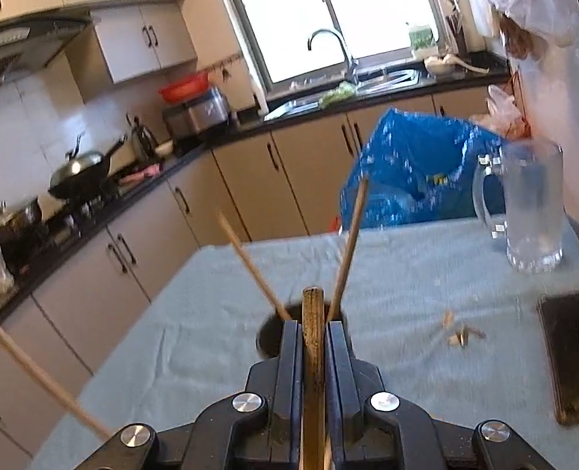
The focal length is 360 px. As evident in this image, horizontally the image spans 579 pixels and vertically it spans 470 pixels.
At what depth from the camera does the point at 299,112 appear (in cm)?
153.0

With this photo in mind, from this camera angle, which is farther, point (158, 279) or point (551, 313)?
point (158, 279)

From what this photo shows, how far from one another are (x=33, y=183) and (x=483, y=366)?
1793 mm

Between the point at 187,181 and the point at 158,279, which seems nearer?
the point at 158,279

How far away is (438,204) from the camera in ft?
1.94

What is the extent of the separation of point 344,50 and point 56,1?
1496 millimetres

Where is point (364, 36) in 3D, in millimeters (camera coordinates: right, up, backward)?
(409, 1115, -1764)

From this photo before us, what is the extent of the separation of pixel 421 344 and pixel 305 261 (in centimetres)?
26.5

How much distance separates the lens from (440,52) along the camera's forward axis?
1.60 meters

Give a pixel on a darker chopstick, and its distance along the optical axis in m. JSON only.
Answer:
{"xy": [313, 395], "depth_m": 0.099}

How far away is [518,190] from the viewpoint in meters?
0.35

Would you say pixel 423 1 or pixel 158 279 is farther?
pixel 423 1

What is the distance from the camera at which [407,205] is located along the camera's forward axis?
78.6cm

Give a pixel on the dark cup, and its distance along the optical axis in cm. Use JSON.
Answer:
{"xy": [269, 330], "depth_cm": 31.8}

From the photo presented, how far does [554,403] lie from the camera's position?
0.23m

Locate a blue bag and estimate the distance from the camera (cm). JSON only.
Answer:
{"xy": [407, 166], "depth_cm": 78.2}

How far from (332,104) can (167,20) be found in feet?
4.10

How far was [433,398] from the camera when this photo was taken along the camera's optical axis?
0.30 metres

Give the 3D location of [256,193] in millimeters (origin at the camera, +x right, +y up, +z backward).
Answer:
(-168, 211, -1807)

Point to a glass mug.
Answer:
(533,207)

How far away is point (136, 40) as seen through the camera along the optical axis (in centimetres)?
161.0
